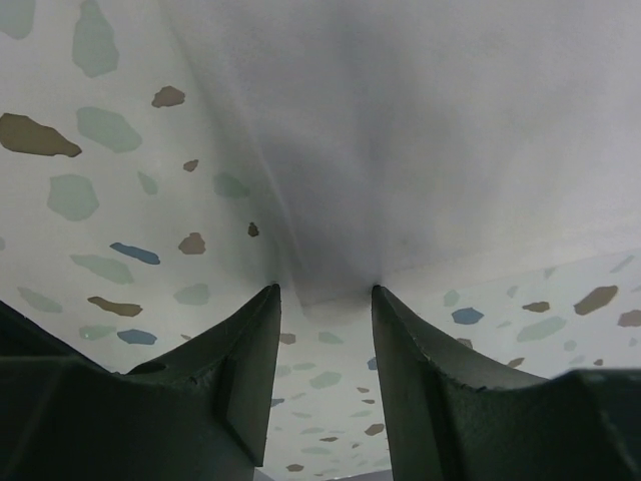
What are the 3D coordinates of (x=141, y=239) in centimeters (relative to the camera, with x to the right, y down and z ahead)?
(-6.2, -0.2, 13.0)

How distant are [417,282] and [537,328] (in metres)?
0.08

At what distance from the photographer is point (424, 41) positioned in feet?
0.30

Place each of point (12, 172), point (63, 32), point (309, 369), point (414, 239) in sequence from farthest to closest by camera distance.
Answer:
point (309, 369) → point (414, 239) → point (12, 172) → point (63, 32)

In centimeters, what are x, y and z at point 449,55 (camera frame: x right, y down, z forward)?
(2.9, -4.6, 9.5)

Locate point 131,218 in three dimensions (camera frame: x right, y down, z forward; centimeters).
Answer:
(-6.2, -0.9, 12.4)

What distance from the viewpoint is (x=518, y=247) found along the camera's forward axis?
0.479 feet

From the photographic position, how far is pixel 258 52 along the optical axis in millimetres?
92

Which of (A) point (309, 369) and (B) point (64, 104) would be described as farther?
(A) point (309, 369)

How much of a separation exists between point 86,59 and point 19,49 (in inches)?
0.54

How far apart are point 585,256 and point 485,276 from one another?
0.128 ft

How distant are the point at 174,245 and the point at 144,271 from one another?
0.02 metres

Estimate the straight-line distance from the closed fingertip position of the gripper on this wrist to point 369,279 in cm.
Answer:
1.8

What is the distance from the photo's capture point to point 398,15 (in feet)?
0.29

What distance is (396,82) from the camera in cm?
9.9

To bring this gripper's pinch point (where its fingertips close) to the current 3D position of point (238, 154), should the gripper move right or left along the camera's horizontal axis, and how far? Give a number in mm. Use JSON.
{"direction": "left", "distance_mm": 24}

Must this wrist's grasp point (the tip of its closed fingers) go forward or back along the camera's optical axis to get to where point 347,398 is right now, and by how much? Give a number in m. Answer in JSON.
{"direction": "forward", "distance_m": 0.078}

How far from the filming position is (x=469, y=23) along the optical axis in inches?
3.56

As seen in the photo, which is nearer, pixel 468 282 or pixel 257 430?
pixel 257 430

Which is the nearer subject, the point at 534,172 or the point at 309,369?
the point at 534,172

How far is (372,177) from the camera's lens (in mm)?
119

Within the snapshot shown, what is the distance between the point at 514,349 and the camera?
201 millimetres

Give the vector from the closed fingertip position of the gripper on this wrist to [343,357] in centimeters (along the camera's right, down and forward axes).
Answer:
(0.9, 3.7, 4.5)

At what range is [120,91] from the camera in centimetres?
9.6

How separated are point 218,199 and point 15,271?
0.08m

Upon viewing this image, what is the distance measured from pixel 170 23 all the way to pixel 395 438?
111 millimetres

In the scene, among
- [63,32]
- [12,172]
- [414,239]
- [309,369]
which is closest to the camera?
[63,32]
